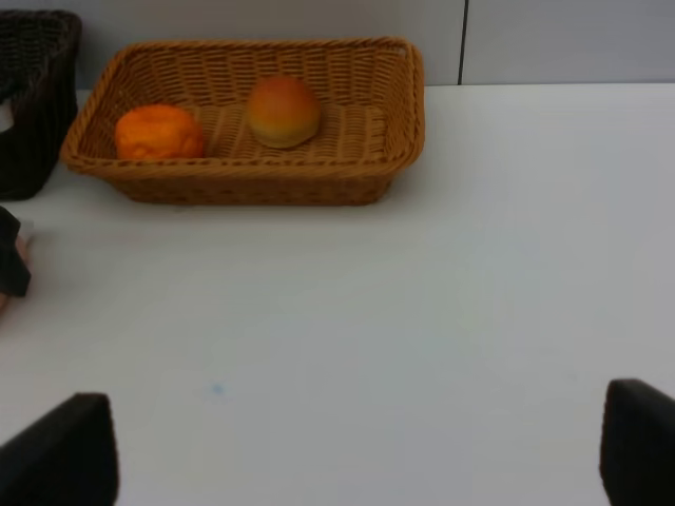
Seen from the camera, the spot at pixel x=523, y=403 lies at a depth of 408 millimetres.
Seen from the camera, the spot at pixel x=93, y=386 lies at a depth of 439 millimetres.
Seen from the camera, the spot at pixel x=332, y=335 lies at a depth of 453 millimetres.
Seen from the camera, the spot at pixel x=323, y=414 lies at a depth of 411 millimetres.
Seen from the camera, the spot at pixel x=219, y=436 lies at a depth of 406 millimetres.
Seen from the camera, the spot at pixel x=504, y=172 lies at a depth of 560 millimetres.
